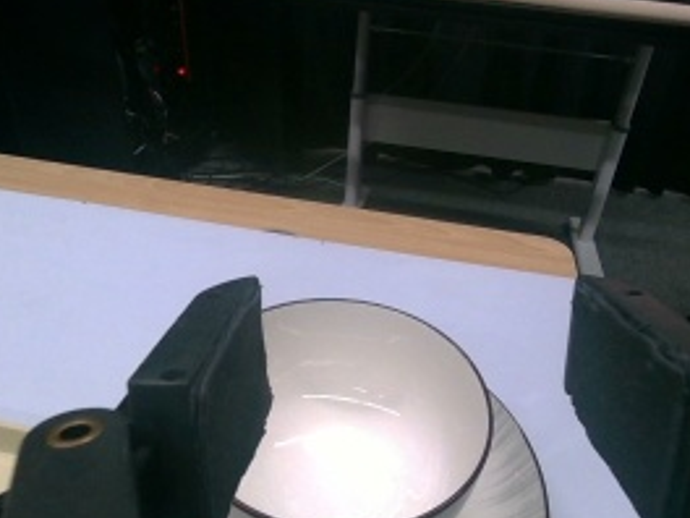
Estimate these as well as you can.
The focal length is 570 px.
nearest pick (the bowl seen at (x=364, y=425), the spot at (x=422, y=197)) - The bowl seen at (x=364, y=425)
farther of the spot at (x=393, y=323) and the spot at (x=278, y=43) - The spot at (x=278, y=43)
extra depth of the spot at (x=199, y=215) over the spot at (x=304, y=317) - 25 cm
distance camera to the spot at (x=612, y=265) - 169 cm
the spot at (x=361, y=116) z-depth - 170 cm
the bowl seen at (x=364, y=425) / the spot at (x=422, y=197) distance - 170 cm
